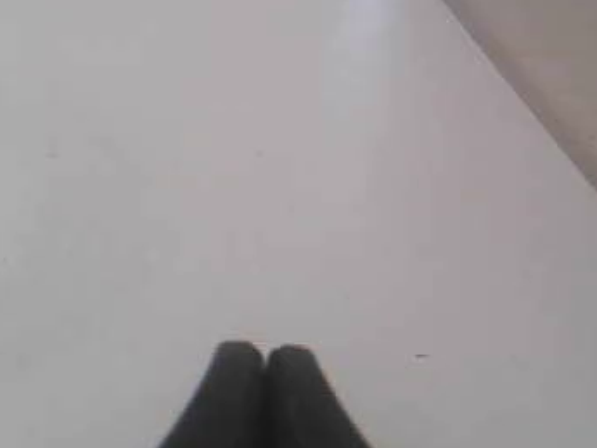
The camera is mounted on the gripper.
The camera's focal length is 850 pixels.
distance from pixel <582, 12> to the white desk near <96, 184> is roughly 39 cm
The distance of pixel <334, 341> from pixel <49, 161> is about 17 cm.
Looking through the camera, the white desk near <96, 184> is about 39 cm away.
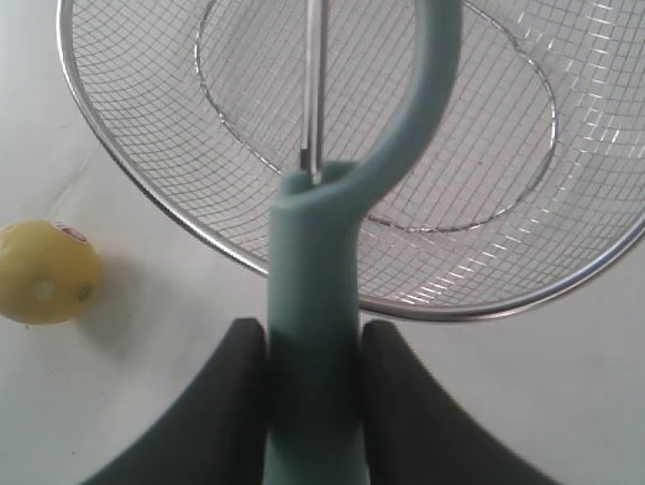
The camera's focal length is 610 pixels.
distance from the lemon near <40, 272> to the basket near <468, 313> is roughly 21 cm
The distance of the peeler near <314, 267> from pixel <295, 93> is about 23 cm.
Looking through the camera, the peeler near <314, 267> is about 11 cm away.
